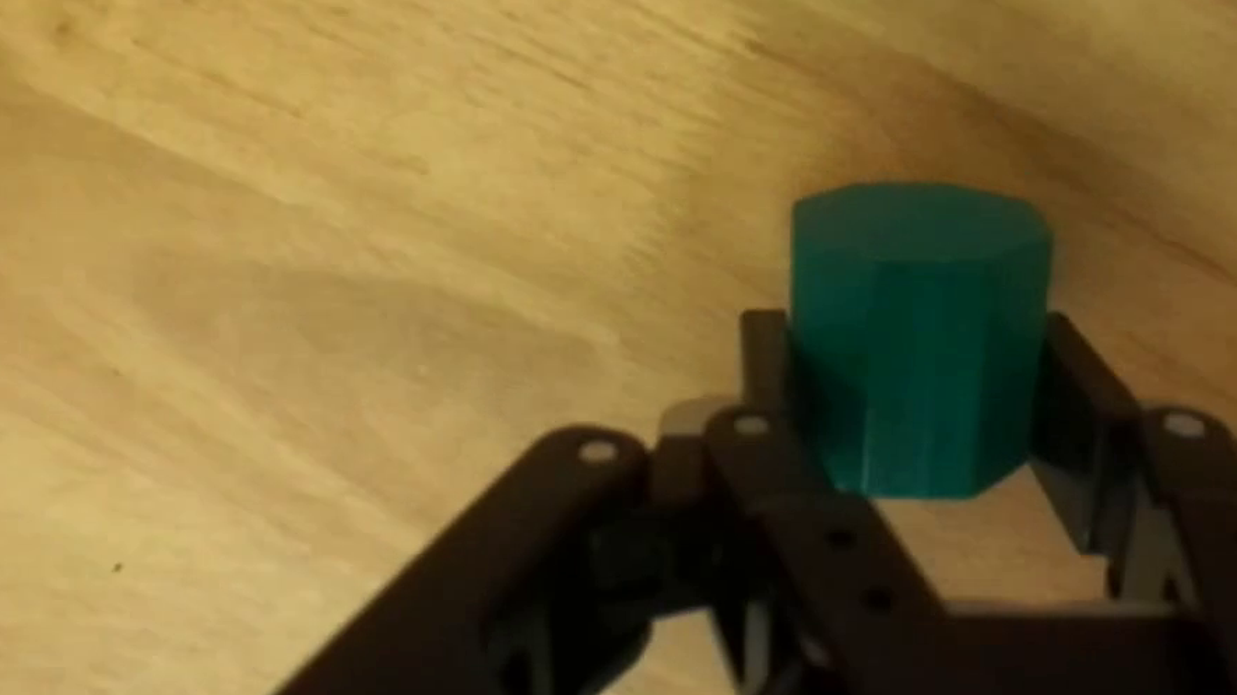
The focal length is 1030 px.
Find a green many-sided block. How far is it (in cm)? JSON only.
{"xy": [921, 350], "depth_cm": 14.3}
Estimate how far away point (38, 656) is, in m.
0.250
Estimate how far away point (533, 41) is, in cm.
18.4
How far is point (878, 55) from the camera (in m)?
0.178
